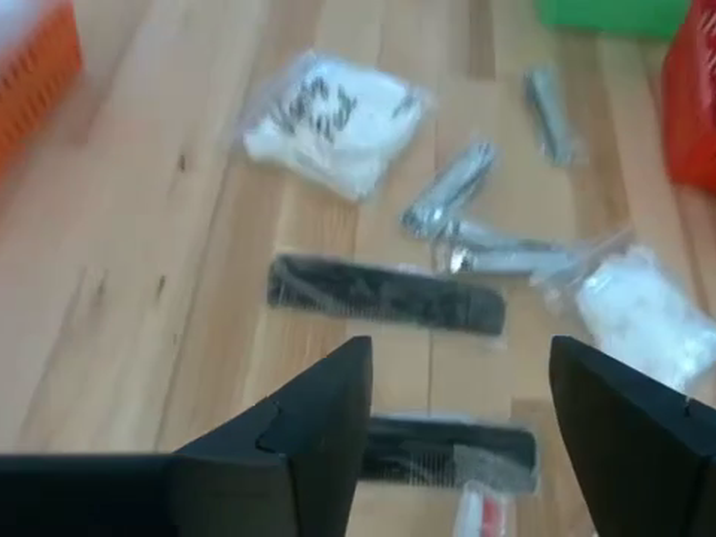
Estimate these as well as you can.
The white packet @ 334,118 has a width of 9.7 cm.
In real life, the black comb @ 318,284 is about 12.8 cm long.
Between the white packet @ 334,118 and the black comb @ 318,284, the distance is 10.2 cm.
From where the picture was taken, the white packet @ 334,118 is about 28.7 cm away.
